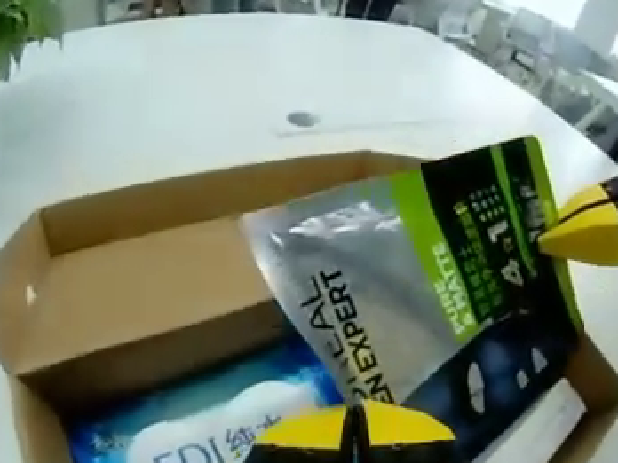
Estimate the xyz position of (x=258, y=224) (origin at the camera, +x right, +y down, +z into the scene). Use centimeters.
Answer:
(-1.6, -0.2, 12.1)

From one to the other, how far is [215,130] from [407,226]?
34.4 centimetres

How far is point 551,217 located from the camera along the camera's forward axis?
16.9 centimetres

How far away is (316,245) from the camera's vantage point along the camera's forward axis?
12.3 cm

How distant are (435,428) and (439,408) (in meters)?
0.049

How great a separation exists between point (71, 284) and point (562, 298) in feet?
0.955

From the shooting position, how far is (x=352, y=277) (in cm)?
12.5

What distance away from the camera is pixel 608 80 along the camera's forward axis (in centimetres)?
181.4

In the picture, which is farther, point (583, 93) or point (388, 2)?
point (388, 2)

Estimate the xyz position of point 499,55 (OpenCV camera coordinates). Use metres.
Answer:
(2.314, -2.234, 3.880)

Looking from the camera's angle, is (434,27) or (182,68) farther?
(434,27)

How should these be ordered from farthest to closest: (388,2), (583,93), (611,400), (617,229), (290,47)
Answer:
1. (388,2)
2. (583,93)
3. (290,47)
4. (611,400)
5. (617,229)

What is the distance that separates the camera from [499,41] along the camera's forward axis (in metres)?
3.764

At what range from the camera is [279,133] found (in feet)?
1.452

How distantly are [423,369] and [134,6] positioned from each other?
9.866ft

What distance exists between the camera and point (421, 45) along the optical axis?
2.948 ft

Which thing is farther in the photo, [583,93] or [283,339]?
[583,93]

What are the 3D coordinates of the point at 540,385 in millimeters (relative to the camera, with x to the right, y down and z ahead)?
(115, 79, 152)

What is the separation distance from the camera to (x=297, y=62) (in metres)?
0.625

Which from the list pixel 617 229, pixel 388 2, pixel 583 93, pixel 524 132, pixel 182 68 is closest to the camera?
pixel 617 229

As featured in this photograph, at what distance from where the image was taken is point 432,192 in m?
0.151

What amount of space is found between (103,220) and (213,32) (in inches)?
24.08
